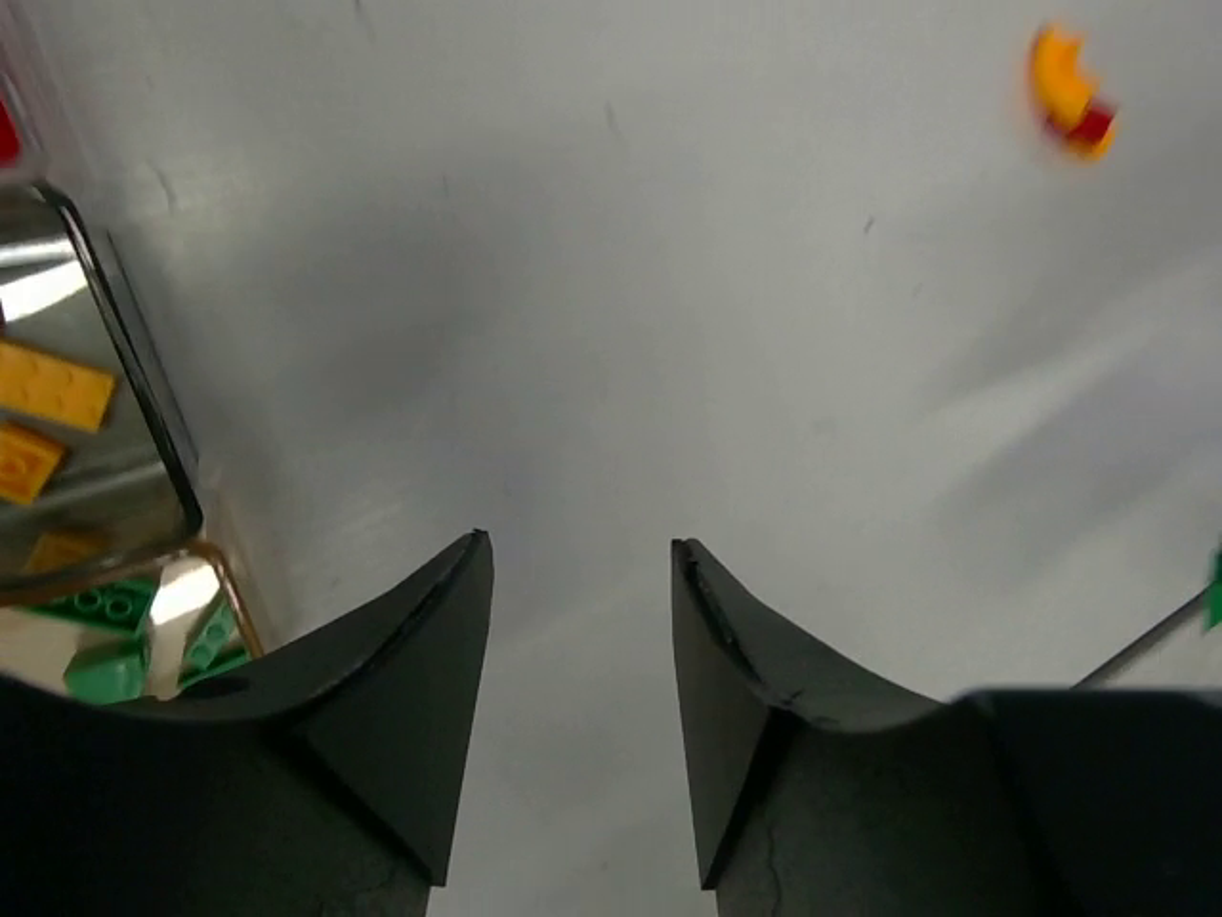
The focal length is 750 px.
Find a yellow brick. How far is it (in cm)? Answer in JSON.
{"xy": [31, 457], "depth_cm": 20.0}
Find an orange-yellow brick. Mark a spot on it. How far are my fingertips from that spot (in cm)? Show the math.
Where the fingertips would meet: at (578, 552), depth ~ 14.9 cm
Orange-yellow brick: at (44, 386), depth ~ 20.0 cm
Forward = object depth - fingertip depth = 20.0 - 14.9 = 5.1 cm
Right of the fingertips ~ -14.6 cm
Down from the fingertips ~ -3.8 cm
Straight-line distance = sqrt(forward**2 + right**2 + down**2) = sqrt(5.1**2 + (-14.6)**2 + (-3.8)**2) = 15.9 cm
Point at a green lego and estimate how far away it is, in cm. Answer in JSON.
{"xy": [107, 673], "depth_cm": 21.4}
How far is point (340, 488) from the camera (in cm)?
24.8
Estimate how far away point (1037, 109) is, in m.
0.342
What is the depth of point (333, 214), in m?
0.229
